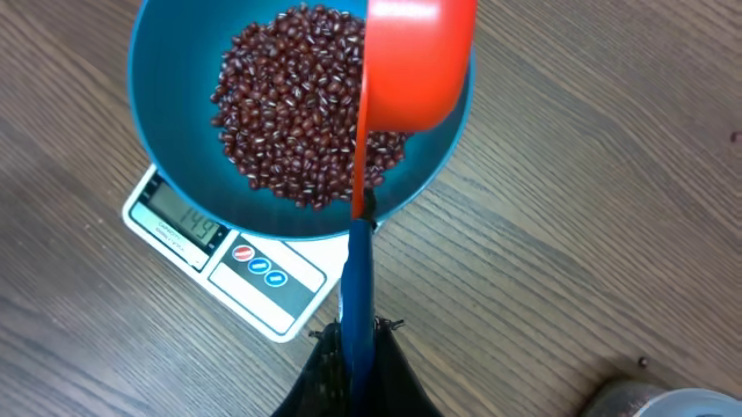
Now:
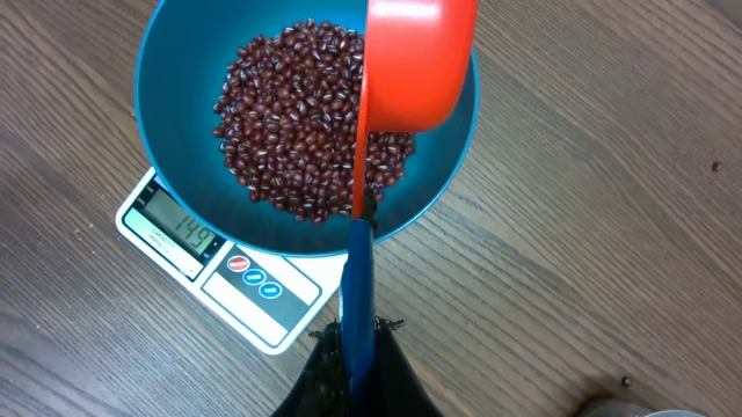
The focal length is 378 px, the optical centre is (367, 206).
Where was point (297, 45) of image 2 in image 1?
[291, 31]
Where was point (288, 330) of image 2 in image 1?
[294, 318]
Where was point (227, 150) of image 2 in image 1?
[226, 139]
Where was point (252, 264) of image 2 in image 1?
[256, 253]
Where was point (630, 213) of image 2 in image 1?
[643, 189]
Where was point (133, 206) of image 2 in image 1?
[139, 200]
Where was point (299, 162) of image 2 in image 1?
[297, 148]
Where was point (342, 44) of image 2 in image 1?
[336, 27]
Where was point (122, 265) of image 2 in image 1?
[131, 259]
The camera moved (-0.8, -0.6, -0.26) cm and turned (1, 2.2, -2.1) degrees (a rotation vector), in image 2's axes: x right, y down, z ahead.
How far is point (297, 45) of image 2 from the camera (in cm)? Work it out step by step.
In image 1: (291, 31)
Lens distortion: small
With the camera's turn undone = (291, 31) rotated by (-1, -2.2, 2.1) degrees = (283, 35)
Disparity in x = 283 - 297 = -14 px
Pixels from centre = 283 - 367 = -84 px
Depth = (focal length · move right - pixels from centre · move ahead) / disparity = (378 · (-0.8) - (-84) · (-0.26)) / (-14) = (-302.4 - 21.84) / (-14) = -324.24 / (-14) = 23.2 cm
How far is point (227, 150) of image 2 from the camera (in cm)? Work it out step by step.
In image 1: (226, 139)
Lens distortion: small
With the camera's turn undone = (226, 139) rotated by (-1, -2.2, 2.1) degrees = (212, 139)
Disparity in x = 212 - 227 = -15 px
Pixels from centre = 212 - 367 = -155 px
Depth = (focal length · move right - pixels from centre · move ahead) / disparity = (378 · (-0.8) - (-155) · (-0.26)) / (-15) = (-302.4 - 40.3) / (-15) = -342.7 / (-15) = 22.8 cm
